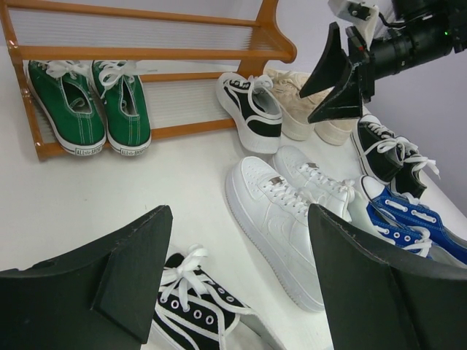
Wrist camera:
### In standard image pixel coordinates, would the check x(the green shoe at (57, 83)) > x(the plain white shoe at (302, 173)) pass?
no

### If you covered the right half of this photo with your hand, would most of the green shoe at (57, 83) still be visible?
yes

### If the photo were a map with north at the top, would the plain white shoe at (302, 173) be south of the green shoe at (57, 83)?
yes

